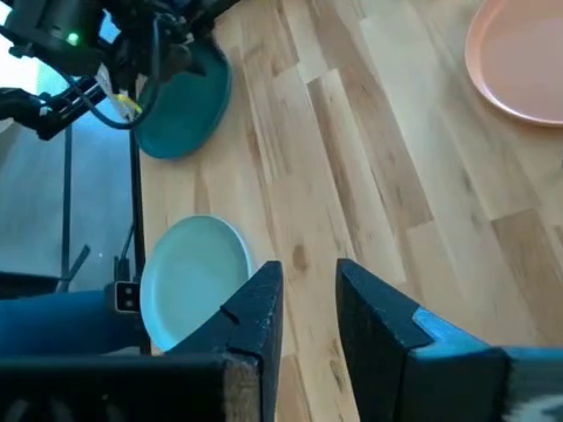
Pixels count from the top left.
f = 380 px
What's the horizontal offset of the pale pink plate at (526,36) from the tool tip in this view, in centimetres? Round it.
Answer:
right 24 centimetres
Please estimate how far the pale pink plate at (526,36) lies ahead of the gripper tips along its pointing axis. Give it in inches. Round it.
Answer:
approx. 13 inches
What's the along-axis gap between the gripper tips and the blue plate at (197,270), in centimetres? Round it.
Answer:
approx. 36 centimetres
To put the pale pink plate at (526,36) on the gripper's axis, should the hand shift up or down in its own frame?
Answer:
up
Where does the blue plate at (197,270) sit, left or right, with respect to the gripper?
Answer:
left
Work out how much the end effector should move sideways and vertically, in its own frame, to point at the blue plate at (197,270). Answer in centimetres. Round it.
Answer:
left 12 centimetres and down 20 centimetres
